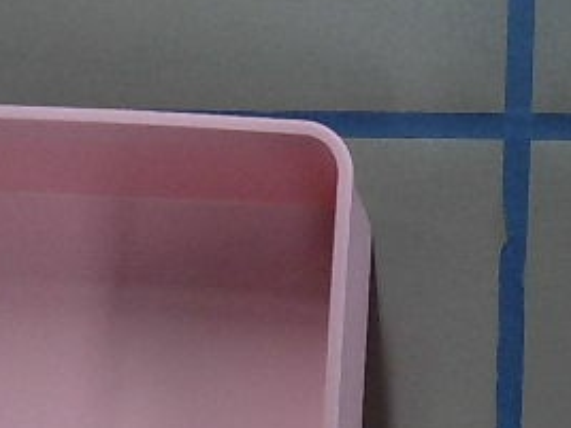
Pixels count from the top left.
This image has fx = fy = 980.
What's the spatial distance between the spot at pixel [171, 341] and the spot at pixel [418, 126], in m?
around 0.128 metres

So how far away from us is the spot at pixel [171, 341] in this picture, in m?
around 0.393 metres

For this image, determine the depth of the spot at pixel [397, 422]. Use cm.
around 37.2 centimetres

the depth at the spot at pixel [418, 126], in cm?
around 38.5 centimetres

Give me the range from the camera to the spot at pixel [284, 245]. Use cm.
around 38.8 centimetres

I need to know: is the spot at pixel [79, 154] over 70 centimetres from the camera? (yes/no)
no

